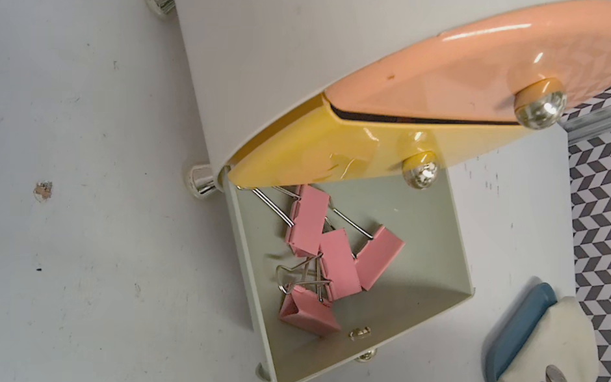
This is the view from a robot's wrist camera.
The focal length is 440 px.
The camera is separated from point (x=437, y=99) by 0.20 meters.
Looking at the open drawer seen at (x=412, y=246) and point (x=535, y=94), the camera sits closer to point (x=535, y=94).
From the viewpoint of this photo, point (x=603, y=101) is 0.81 meters away.
Point (x=342, y=298) and the open drawer seen at (x=412, y=246) sit about 0.08 meters from each other.
The camera is separated from point (x=215, y=155) by 0.23 meters.
